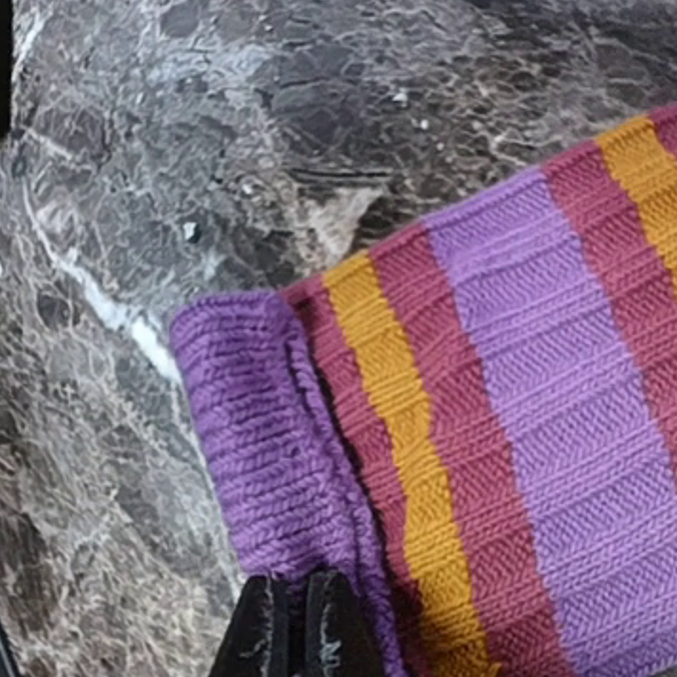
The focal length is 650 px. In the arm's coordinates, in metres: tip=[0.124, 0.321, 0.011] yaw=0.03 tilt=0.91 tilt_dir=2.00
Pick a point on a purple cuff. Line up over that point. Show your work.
Purple cuff: pixel (297, 512)
Spot straight below the gripper: (296, 605)
Gap right in the image ≈ 0.003 m
Gap up in the image ≈ 0.015 m
Image right, in the arm's axes = (cos(yaw), sin(yaw)) = (cos(0.03), sin(0.03)) = (1.000, 0.030)
Image up, in the arm's axes = (-sin(yaw), cos(yaw)) = (-0.030, 1.000)
Move = gap right × image right + gap up × image up = 0.003 × (1.000, 0.030) + 0.015 × (-0.030, 1.000) = (0.003, 0.015) m
Goal = tip + move = (0.124, 0.321) + (0.003, 0.015) = (0.127, 0.336) m
Length of the move = √(0.003² + 0.015²) = 0.015 m
Lined up to begin with (within 0.02 m)? 0.015 < 0.02, so yes
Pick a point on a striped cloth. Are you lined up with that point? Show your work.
Striped cloth: pixel (588, 425)
Spot straight below the gripper: (296, 605)
Gap right in the image ≈ 0.046 m
Gap up in the image ≈ 0.025 m
Image right, in the arm's axes = (cos(yaw), sin(yaw)) = (cos(0.03), sin(0.03)) = (1.000, 0.030)
Image up, in the arm's axes = (-sin(yaw), cos(yaw)) = (-0.030, 1.000)
Move = gap right × image right + gap up × image up = 0.046 × (1.000, 0.030) + 0.025 × (-0.030, 1.000) = (0.045, 0.026) m
Goal = tip + move = (0.124, 0.321) + (0.045, 0.026) = (0.169, 0.347) m
Length of the move = √(0.045² + 0.026²) = 0.052 m
Lined up (within 0.02 m)? 0.052 ≥ 0.02, so no
